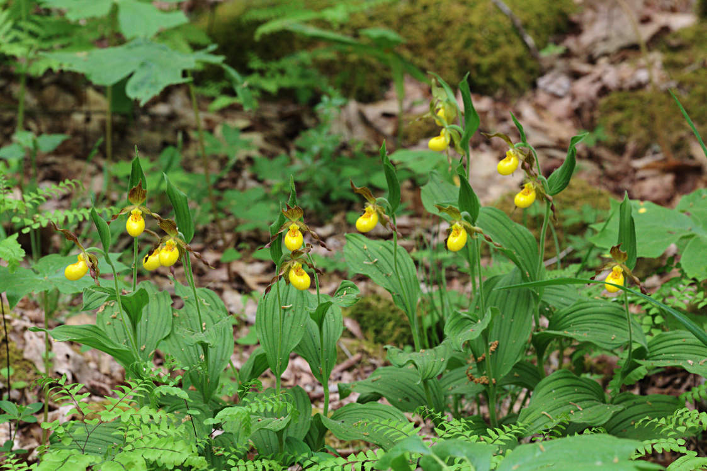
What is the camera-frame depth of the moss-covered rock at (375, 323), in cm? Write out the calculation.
Edges: (365, 295), (404, 346)
Physical span parallel to the image plane ≈ 7.1 cm
Apparent span = √((404 - 365)² + (346 - 295)²) = 64 px
Focal length ≈ 2830 px
Depth = focal length · physical span / apparent span = 2830 · 7.1 / 64 = 314.0 cm
